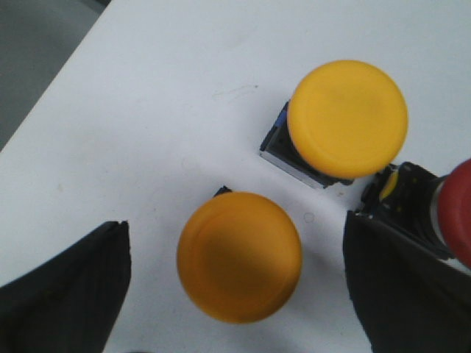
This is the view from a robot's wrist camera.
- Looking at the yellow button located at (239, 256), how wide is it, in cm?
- roughly 3.8 centimeters
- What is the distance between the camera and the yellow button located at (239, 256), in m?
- 0.108 meters or so.
